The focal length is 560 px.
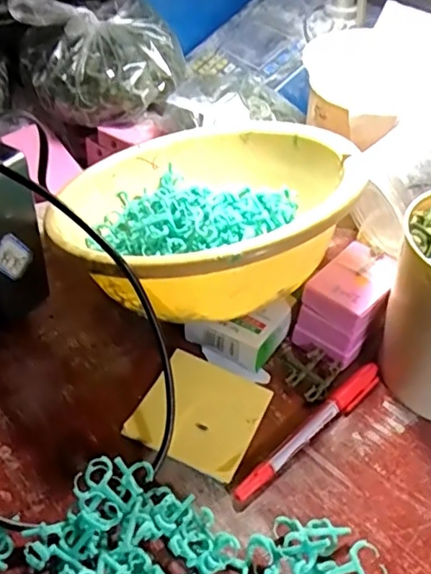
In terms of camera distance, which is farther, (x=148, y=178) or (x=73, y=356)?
(x=148, y=178)

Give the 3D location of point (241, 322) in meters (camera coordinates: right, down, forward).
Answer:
(0.018, 0.025, 0.392)

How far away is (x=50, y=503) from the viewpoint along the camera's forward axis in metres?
0.315

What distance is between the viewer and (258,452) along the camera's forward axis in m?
0.348

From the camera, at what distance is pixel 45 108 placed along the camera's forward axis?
561 mm

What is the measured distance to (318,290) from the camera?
0.382 m

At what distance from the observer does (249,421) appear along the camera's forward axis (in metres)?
0.362

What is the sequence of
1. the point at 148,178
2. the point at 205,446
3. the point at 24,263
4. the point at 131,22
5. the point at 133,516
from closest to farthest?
the point at 133,516 < the point at 205,446 < the point at 24,263 < the point at 148,178 < the point at 131,22

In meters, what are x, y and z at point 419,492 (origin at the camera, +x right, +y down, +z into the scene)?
(0.121, 0.122, 0.338)

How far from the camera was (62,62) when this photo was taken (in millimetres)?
531

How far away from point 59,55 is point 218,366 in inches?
13.56

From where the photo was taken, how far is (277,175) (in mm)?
483

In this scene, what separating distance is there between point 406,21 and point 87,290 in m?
0.363

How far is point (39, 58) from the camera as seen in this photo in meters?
0.539

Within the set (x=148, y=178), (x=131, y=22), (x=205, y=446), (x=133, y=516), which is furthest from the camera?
(x=131, y=22)

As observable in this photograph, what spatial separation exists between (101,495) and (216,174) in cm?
29.2

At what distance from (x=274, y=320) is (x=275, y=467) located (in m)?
0.104

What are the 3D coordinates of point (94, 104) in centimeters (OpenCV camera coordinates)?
(-11.7, -17.7, 53.5)

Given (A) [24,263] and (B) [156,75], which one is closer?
(A) [24,263]

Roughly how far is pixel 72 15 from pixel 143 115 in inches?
4.30

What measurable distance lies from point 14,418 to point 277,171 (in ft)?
0.945

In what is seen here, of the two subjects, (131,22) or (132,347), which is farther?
(131,22)

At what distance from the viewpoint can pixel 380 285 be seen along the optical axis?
390 millimetres
